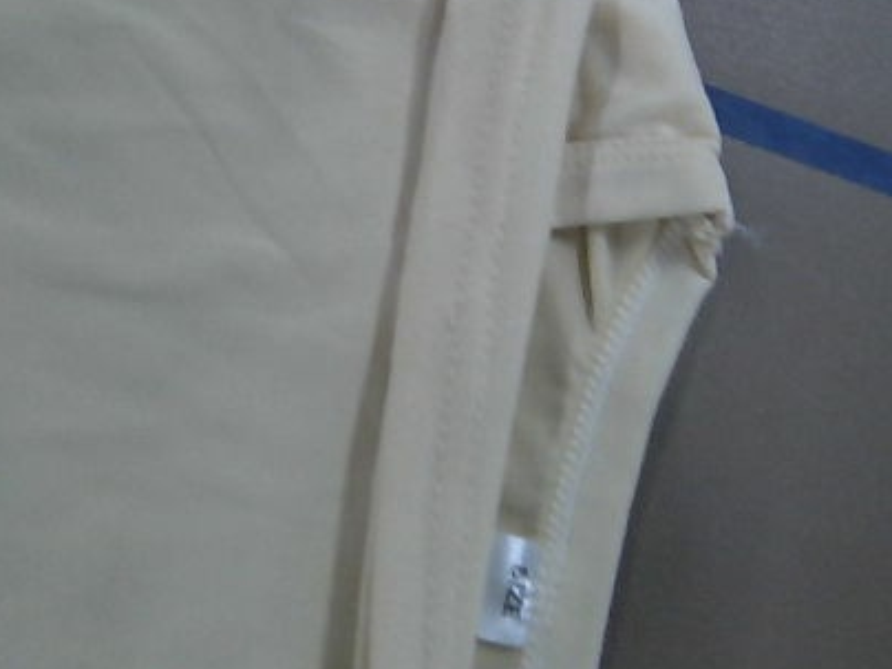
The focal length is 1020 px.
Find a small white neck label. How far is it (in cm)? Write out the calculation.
Location: (519, 588)
Edge pixels: (502, 645), (521, 536)
Span in pixels = √((521 - 502)² + (645 - 536)²) = 111 px
Actual span ≈ 2.2 cm
Distance = focal length · actual span / span in pixels = 1020 · 2.2 / 111 = 20.2 cm
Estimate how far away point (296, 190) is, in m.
0.209
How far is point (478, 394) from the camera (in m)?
0.205
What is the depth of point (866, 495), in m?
0.225
